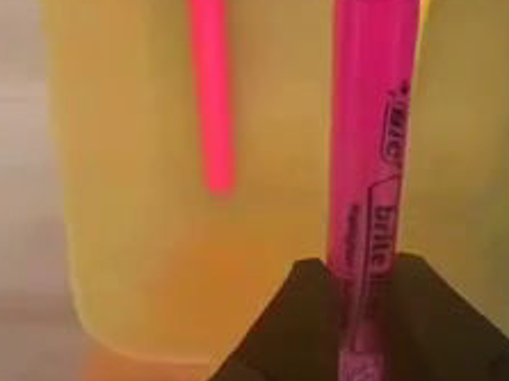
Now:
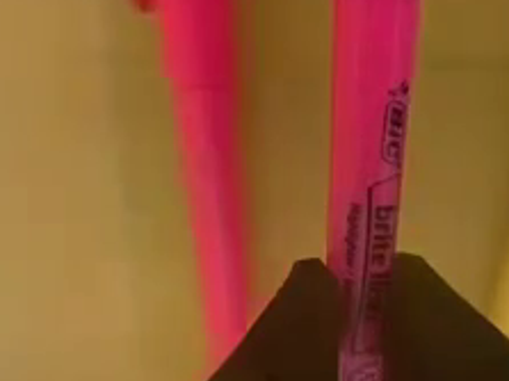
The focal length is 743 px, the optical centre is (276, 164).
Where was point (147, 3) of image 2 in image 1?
out of view
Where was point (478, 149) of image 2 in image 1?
out of view
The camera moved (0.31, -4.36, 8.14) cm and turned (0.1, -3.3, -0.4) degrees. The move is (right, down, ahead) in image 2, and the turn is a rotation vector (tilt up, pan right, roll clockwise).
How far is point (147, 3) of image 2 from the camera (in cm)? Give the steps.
In image 1: out of view, so can't triangulate
Depth by eye ≈ 11.6 cm
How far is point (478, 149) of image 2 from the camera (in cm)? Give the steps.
In image 1: out of view, so can't triangulate
Depth by eye ≈ 12.4 cm
